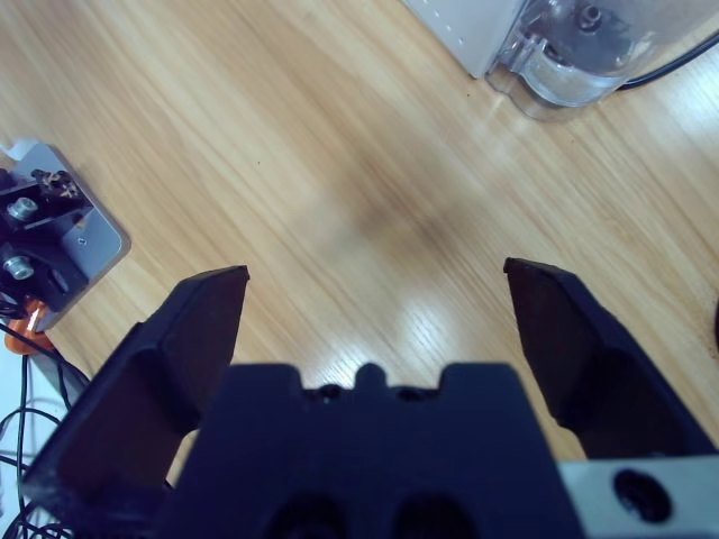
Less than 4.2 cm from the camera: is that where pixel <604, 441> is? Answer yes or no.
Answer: no
